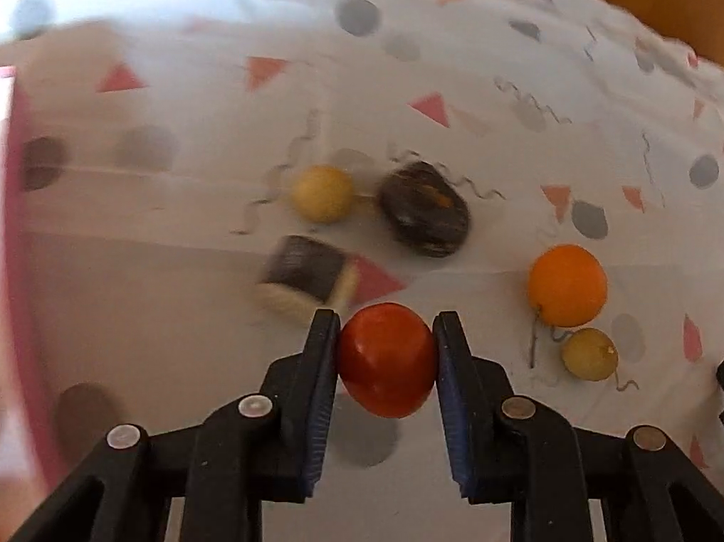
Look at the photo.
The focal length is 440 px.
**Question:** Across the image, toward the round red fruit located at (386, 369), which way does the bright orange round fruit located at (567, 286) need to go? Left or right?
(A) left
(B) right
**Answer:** (A) left

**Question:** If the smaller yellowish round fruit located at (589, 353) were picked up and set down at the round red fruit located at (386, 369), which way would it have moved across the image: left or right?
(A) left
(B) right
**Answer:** (A) left

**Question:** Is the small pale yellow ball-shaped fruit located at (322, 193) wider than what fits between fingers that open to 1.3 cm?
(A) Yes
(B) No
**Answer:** (A) Yes

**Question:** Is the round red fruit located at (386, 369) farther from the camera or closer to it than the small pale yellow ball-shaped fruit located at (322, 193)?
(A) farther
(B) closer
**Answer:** (B) closer

